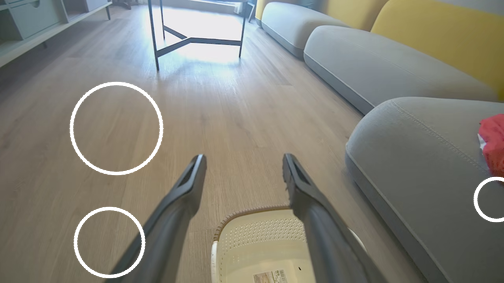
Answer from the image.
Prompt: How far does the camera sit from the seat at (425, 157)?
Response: It's 45.4 centimeters away.

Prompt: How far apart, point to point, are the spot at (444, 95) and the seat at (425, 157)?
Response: Close to 53.7 centimeters.

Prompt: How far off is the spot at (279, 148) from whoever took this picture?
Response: The spot at (279, 148) sits about 83.5 centimeters away.

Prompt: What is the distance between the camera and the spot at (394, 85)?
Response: Roughly 91.3 centimeters from the viewpoint.

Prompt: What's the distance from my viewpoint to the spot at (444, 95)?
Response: It's 76.1 centimeters away.

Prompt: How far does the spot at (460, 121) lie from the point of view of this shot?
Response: Depth: 45.6 centimeters.

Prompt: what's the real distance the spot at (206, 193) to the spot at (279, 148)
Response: Just about 36.5 centimeters.

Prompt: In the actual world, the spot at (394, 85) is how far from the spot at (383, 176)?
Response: Estimated: 59.1 centimeters.

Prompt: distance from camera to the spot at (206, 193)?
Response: Roughly 62.1 centimeters.

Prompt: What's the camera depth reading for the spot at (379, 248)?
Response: Somewhere near 55.7 centimeters.

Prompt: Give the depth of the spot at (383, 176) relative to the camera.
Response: 55.6 centimeters or so.

